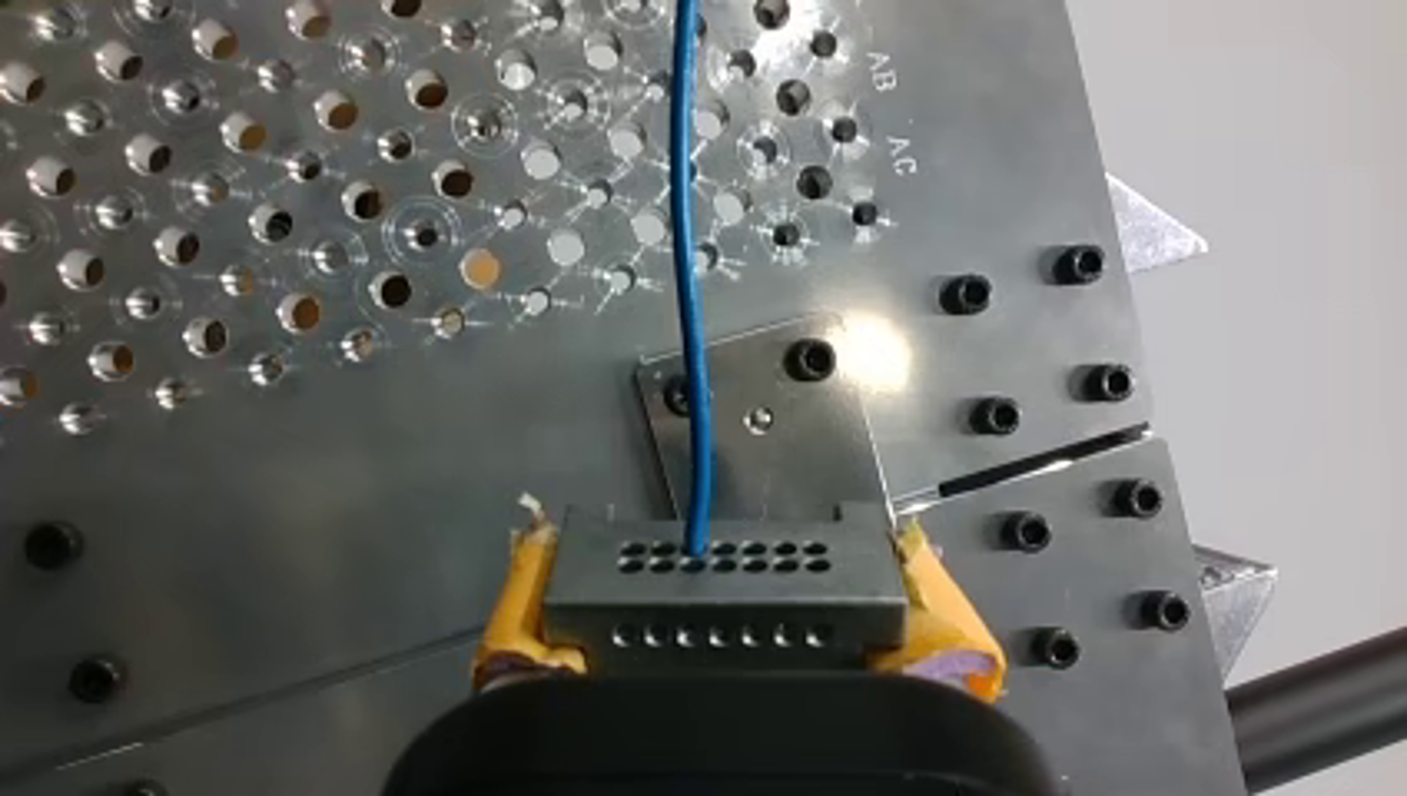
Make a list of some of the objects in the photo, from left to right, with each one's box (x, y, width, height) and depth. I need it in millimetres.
- black socket screw: [23, 521, 60, 49], 213 mm
- black socket screw: [70, 657, 56, 46], 216 mm
- black socket screw: [664, 375, 26, 43], 227 mm
- black socket screw: [783, 338, 53, 43], 232 mm
- black socket screw: [939, 275, 53, 40], 243 mm
- black socket screw: [969, 398, 53, 40], 240 mm
- black socket screw: [1002, 511, 50, 43], 247 mm
- black socket screw: [1032, 627, 50, 43], 251 mm
- black socket screw: [1052, 245, 53, 40], 247 mm
- black socket screw: [1082, 365, 53, 36], 244 mm
- black socket screw: [1112, 478, 53, 43], 251 mm
- black socket screw: [1138, 590, 53, 43], 254 mm
- black cylindrical tube: [1228, 630, 179, 163], 300 mm

